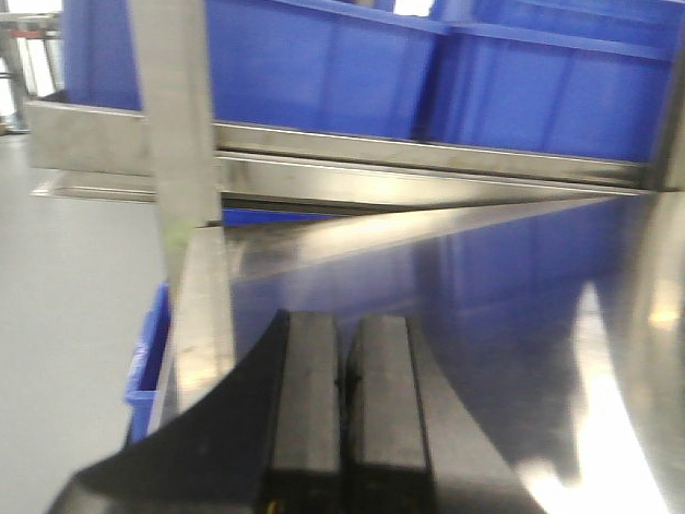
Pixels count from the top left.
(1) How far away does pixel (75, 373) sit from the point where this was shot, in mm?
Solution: 2142 millimetres
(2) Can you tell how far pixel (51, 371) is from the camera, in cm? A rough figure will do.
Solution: 215 centimetres
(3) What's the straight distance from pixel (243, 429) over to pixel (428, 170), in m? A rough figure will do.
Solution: 0.61 metres
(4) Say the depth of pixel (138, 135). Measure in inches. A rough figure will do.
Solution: 22 inches
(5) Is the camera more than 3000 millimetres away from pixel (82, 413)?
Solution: no
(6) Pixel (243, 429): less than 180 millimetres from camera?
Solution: yes
